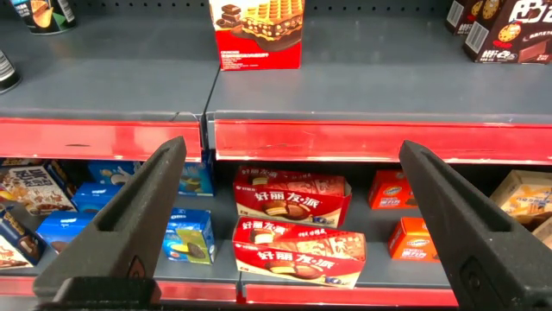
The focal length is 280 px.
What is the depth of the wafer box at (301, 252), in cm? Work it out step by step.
Physical size ≈ 23.1 cm
Edge pixels: (233, 243), (364, 262)
Apparent size = √((364 - 233)² + (262 - 243)²) = 132 px
Distance from the camera = focal length · physical size / apparent size = 280 · 23.1 / 132 = 49.0 cm
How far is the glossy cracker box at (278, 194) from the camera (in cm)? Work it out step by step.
Physical size ≈ 24.0 cm
Edge pixels: (235, 190), (349, 203)
Apparent size = √((349 - 235)² + (203 - 190)²) = 115 px
Distance from the camera = focal length · physical size / apparent size = 280 · 24.0 / 115 = 58.4 cm
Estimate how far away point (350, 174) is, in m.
0.731
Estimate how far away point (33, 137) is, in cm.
29.1
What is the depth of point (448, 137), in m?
0.277
